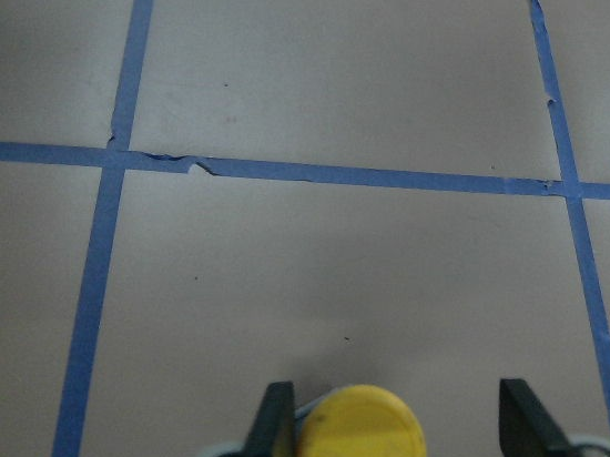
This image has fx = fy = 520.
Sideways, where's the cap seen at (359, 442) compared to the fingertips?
left 1.1 cm
